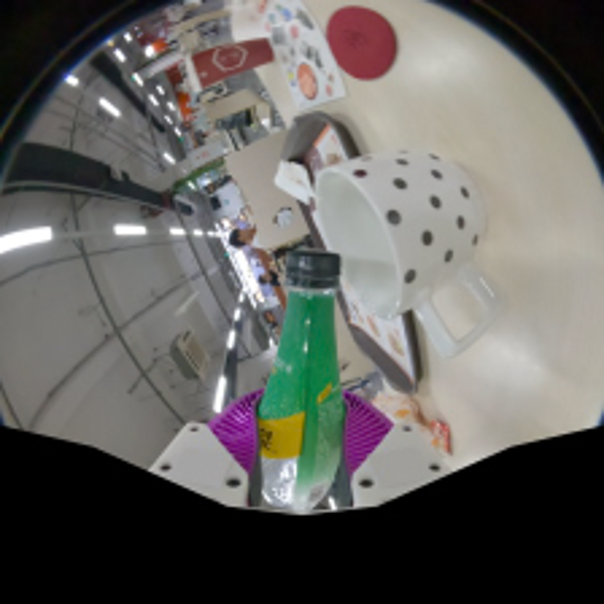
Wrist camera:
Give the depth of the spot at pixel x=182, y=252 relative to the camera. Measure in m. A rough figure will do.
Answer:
6.48 meters.
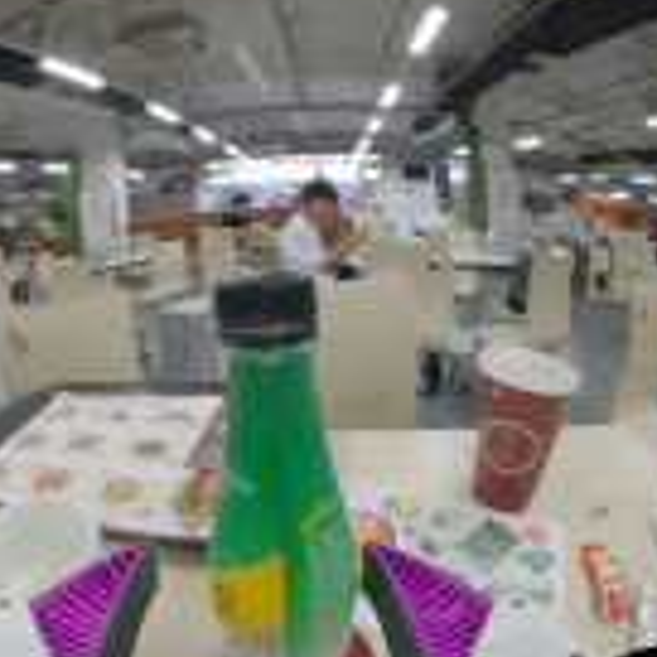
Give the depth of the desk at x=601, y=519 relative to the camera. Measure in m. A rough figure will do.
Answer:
0.29 meters.
